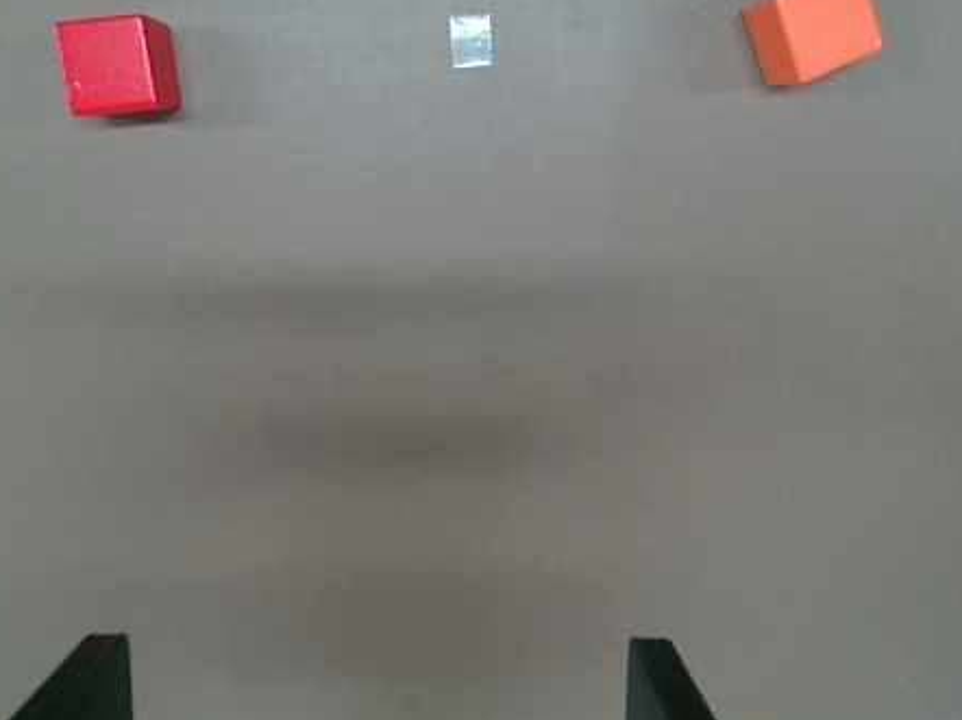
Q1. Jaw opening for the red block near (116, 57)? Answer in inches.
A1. ~2.5 inches

